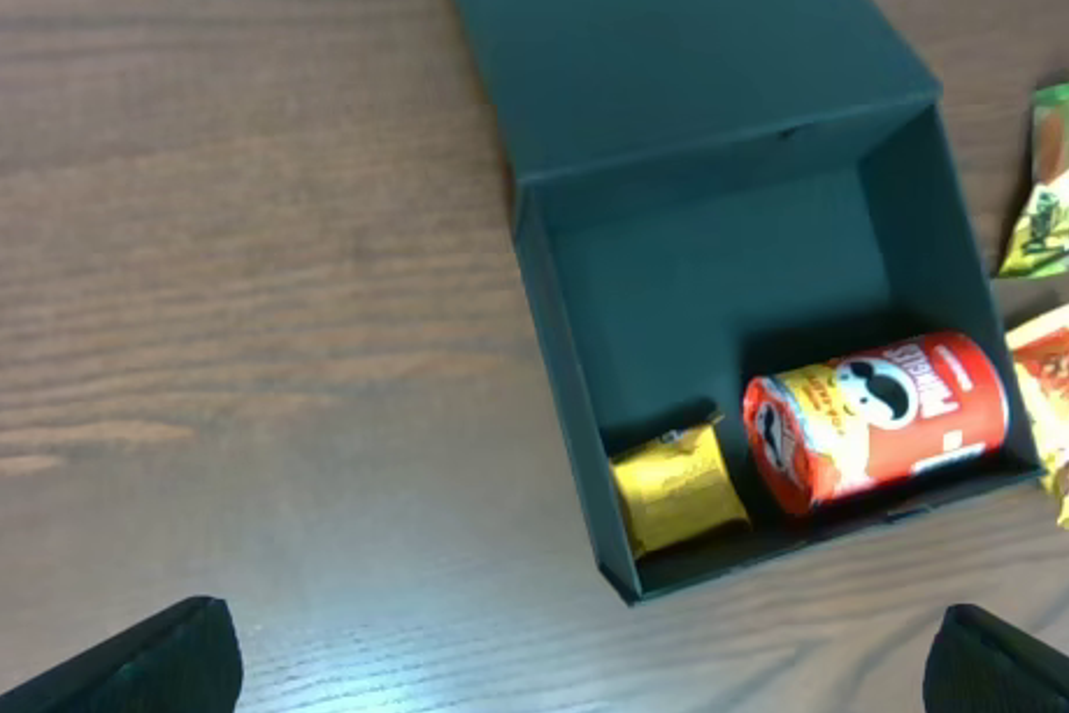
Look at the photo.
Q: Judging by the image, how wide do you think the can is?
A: Approx. 6.1 centimetres.
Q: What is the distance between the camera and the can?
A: Approx. 33.5 centimetres.
